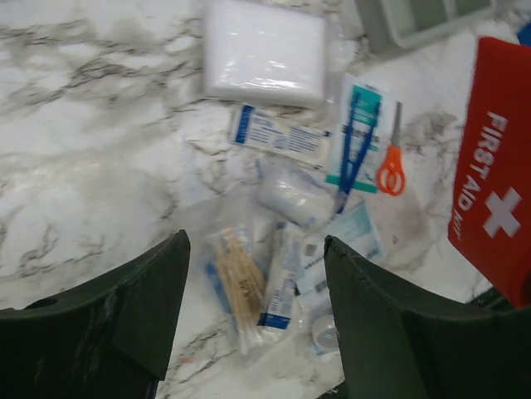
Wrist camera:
<question>how far in front of the tool tip is the red pouch at column 489, row 229, along the approach
[1] 7.5 cm
[2] 3.6 cm
[3] 5.2 cm
[4] 10.8 cm</question>
<answer>3</answer>
<question>How far is the red pouch at column 489, row 229 displaced sideways from the gripper fingers?
[1] left by 16.5 cm
[2] right by 16.5 cm</question>
<answer>2</answer>
